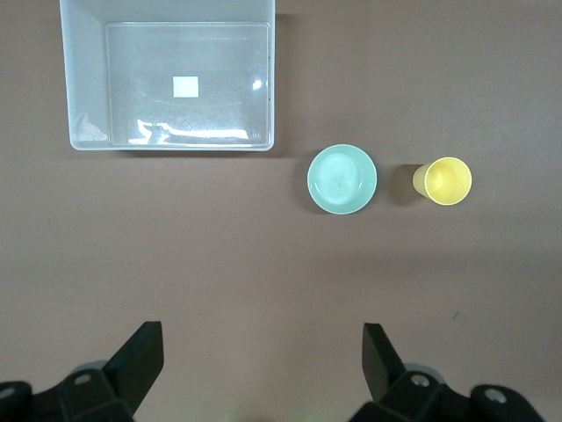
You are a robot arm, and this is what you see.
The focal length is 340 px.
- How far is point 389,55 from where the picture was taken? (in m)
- about 0.601 m
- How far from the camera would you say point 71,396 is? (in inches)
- about 3.8 in
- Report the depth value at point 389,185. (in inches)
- about 24.9 in
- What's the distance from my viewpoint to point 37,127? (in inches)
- about 24.6 in
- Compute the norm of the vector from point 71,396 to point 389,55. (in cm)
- about 65.4 cm
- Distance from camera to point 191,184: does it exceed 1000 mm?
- no
